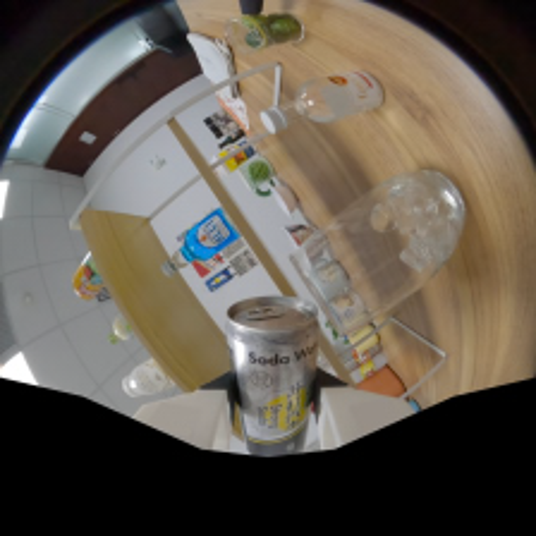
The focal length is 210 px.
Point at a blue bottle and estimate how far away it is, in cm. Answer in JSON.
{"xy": [214, 230], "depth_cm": 19.7}
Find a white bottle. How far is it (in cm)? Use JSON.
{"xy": [326, 99], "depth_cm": 9.4}
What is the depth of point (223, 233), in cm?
19.9
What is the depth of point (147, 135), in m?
0.164
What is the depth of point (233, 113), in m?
0.510
